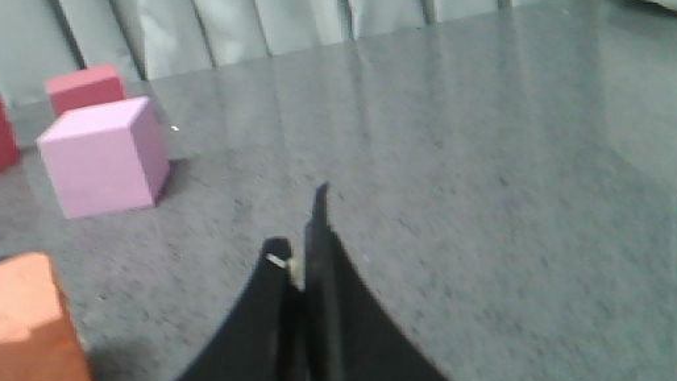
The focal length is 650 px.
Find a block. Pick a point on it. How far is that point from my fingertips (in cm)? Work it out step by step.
Where the fingertips would meet: at (307, 285), depth ≈ 11.7 cm
Block: at (103, 152), depth ≈ 43.2 cm
Ahead = object depth − fingertip depth = 43.2 − 11.7 = 31.5 cm
Right of the fingertips ≈ -12.8 cm
Down from the fingertips ≈ -0.2 cm
Distance = √(ahead² + right² + down²) = √(31.5² + (-12.8)² + (-0.2)²) = 34.0 cm
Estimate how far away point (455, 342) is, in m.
0.265
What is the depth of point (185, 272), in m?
0.356
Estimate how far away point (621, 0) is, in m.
0.706
